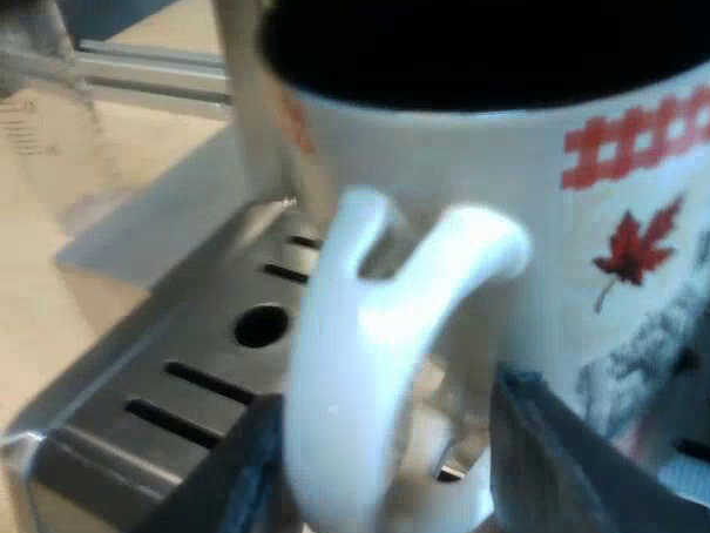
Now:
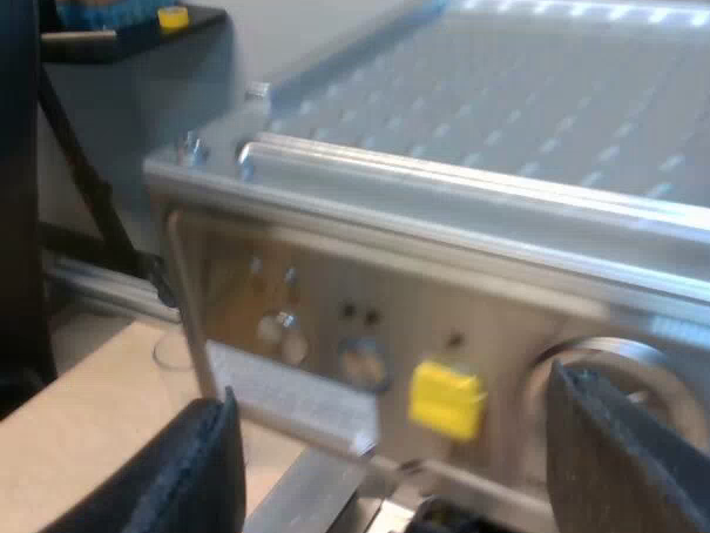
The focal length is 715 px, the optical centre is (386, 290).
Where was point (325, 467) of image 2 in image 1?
[217, 179]
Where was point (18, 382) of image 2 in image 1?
out of view
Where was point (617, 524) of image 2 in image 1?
on the gripper
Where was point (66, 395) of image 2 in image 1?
out of view
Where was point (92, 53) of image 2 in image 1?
out of view
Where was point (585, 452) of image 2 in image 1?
on the gripper
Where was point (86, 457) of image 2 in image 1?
out of view
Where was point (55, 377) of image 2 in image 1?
out of view
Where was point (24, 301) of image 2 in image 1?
out of view
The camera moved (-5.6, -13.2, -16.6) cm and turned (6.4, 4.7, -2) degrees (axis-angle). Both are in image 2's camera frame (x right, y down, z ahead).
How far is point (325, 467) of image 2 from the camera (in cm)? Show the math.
In image 1: (217, 179)
Lens distortion: small
Corrected for the turn = (217, 179) rotated by (-6.4, -4.7, 2) degrees = (159, 251)
Parallax in y = 251 - 467 = -216 px
Pixels from centre = 251 - 290 = -39 px
Depth = (focal length · move down - pixels from centre · move ahead) / parallax = (715 · (-13.2) - (-39) · (-16.6)) / (-216) = (-9438 - 647.4) / (-216) = -10085.4 / (-216) = 46.7 cm
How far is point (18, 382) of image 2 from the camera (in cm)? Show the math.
In image 1: out of view, so can't triangulate
Estimated depth ≈ 62.7 cm
